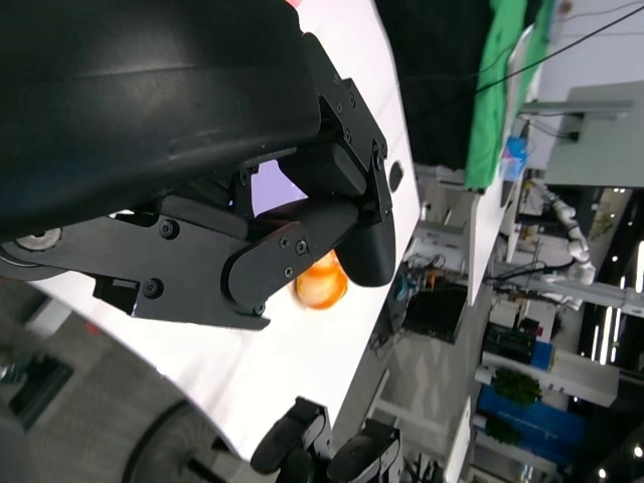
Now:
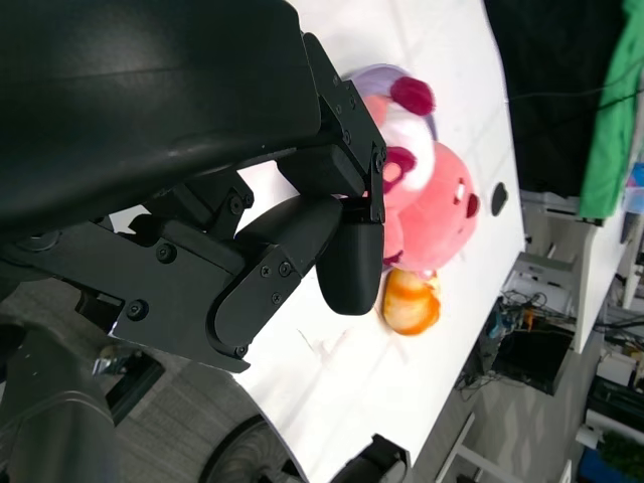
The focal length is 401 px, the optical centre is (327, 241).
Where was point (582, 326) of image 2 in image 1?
[472, 283]
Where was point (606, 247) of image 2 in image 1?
[489, 211]
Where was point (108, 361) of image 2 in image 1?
[4, 370]
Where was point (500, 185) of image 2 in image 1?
[396, 164]
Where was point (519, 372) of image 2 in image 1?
[425, 327]
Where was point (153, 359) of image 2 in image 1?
[58, 363]
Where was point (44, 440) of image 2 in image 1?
out of view
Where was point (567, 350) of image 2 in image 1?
[463, 303]
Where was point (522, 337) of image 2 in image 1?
[426, 296]
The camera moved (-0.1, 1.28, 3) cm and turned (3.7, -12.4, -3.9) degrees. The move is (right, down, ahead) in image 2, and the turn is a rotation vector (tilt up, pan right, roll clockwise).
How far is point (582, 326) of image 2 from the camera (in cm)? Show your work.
Match in image 1: (472, 283)
Lens distortion: small
With the camera's turn undone = (472, 283) rotated by (-3.7, 12.4, 3.9) degrees = (578, 330)
Shift in x = 578 − 582 = -4 px, too small to triangulate
Depth by eye ≈ 137.4 cm
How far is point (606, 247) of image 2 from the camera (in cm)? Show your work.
Match in image 1: (489, 211)
Lens distortion: small
With the camera's turn undone = (489, 211) rotated by (-3.7, 12.4, 3.9) degrees = (602, 251)
Shift in x = 602 − 606 = -4 px, too small to triangulate
Depth by eye ≈ 126.3 cm
